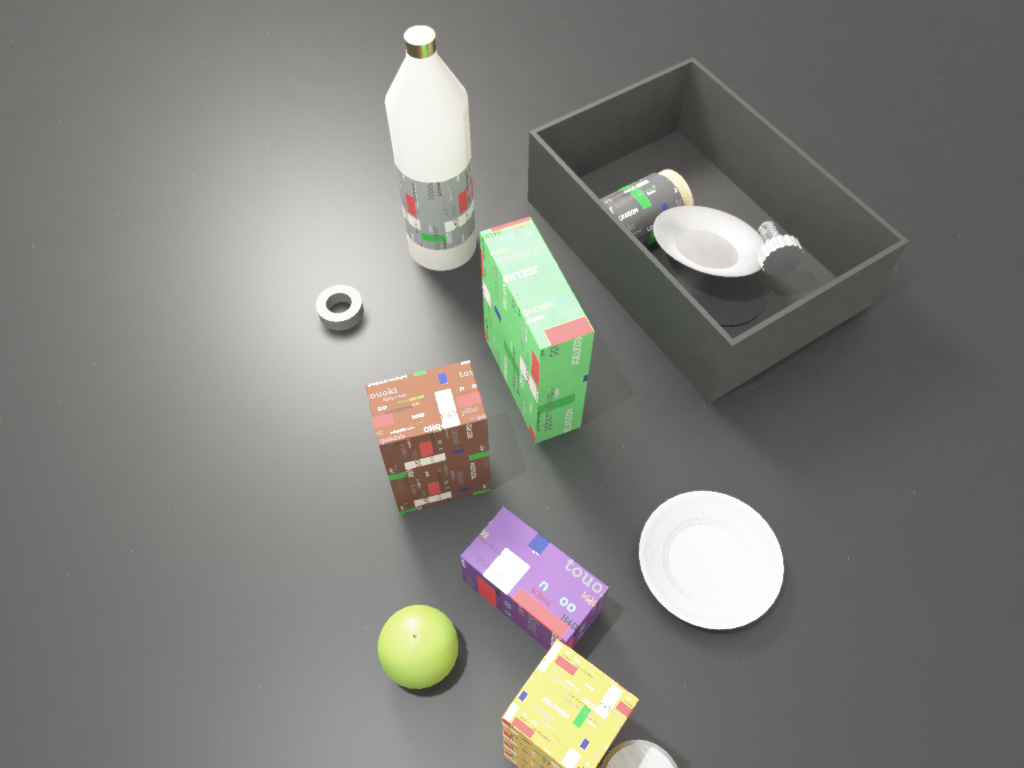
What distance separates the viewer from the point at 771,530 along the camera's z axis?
85.8 centimetres

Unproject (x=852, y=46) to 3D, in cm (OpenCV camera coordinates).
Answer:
(53.2, -52.7, 129.4)

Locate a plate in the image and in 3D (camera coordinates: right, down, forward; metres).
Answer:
[711, 560], at (0.206, 0.183, 0.857)

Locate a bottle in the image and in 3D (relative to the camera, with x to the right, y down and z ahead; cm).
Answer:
[432, 155], at (-8.6, -24.7, 89.6)

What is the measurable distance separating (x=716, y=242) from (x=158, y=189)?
751mm

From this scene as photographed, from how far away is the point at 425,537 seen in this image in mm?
875

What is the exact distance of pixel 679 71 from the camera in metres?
1.092

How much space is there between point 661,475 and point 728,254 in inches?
11.30

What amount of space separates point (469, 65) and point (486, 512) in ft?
2.411

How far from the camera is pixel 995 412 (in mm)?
953

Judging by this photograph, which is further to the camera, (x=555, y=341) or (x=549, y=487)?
(x=549, y=487)

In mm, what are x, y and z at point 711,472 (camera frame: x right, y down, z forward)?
(220, 98, 914)

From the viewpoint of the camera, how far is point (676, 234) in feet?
3.311

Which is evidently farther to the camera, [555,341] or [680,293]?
[680,293]

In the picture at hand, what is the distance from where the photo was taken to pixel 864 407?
95.6 centimetres

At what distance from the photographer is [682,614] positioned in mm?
814

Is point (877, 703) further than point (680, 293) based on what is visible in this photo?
No

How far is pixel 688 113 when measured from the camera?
3.773 feet

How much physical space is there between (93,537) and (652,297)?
2.174 feet
